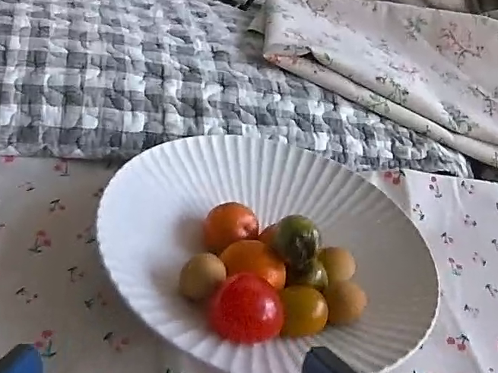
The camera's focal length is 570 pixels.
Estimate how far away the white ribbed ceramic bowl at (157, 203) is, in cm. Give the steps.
Real span ~ 20.5 cm
Edge pixels: (98, 206), (435, 315)
Span in the image = sqrt((435 - 98)**2 + (315 - 206)**2) = 354 px
Depth = focal length * real span / span in the image = 570 * 20.5 / 354 = 33.0 cm
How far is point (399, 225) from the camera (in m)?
0.364
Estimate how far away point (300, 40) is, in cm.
49.8
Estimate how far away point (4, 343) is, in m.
0.293
